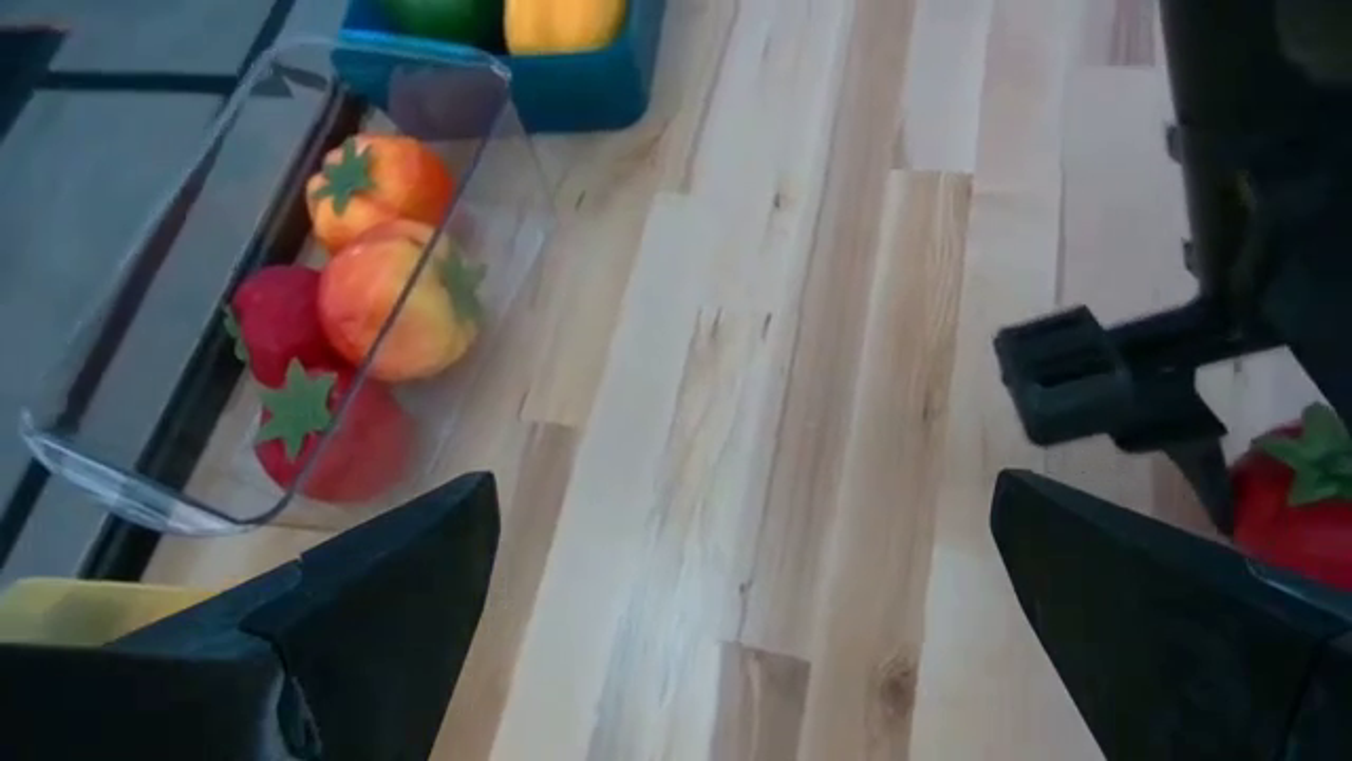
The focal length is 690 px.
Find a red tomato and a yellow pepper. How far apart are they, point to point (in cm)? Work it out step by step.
Red tomato: pixel (360, 468), depth ≈ 32.2 cm
Yellow pepper: pixel (565, 34), depth ≈ 38.8 cm
Offset in the image plane ≈ 25.4 cm
Depth offset = 38.8 − 32.2 = 6.6 cm
Distance = √(offset in the image plane² + depth offset²) = √(25.4² + 6.6²) = 26.2 cm
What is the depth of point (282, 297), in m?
0.34
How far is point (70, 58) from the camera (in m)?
2.03
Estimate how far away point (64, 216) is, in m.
1.78
